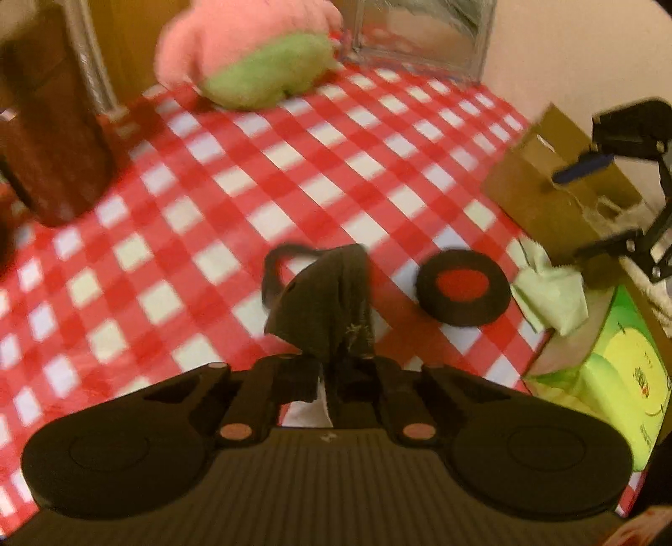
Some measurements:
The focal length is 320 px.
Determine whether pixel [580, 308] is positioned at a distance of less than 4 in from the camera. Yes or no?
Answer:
no
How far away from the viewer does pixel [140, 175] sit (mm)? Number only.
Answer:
257
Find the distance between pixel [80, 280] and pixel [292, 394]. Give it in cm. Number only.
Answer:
22.9
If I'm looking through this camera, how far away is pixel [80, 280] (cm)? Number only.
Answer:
20.4
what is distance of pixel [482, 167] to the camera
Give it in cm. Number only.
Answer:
31.3
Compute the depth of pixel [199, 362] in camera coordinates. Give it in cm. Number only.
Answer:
19.6
